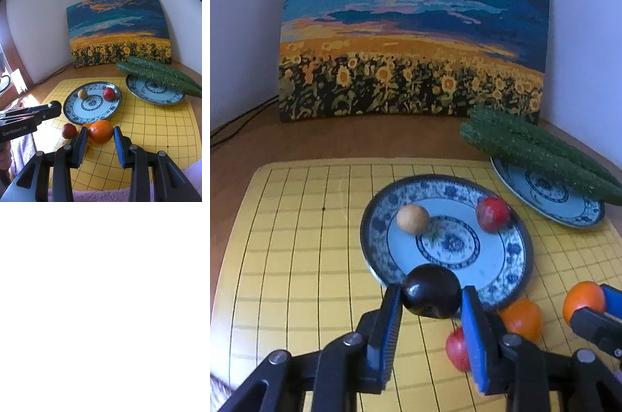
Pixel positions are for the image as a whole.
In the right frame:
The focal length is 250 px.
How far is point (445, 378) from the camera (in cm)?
14.2
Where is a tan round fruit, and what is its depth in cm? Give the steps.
Location: (413, 219)
Endpoints: (399, 209), (425, 228)
Size in the image = sqrt((425 - 399)^2 + (228 - 209)^2) = 32 px
Physical size: about 2.6 cm
Depth = focal length * physical size / size in the image = 250 * 2.6 / 32 = 20.3 cm
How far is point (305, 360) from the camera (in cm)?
7.0
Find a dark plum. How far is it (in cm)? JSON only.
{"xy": [432, 291], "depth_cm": 11.1}
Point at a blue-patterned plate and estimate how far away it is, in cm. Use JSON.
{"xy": [515, 275], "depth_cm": 19.4}
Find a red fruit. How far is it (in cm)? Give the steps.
Location: (493, 214)
Endpoints: (489, 195), (498, 231)
Size in the image = sqrt((498 - 489)^2 + (231 - 195)^2) = 37 px
Physical size: about 3.3 cm
Depth = focal length * physical size / size in the image = 250 * 3.3 / 37 = 22.3 cm
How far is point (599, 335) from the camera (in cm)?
10.8
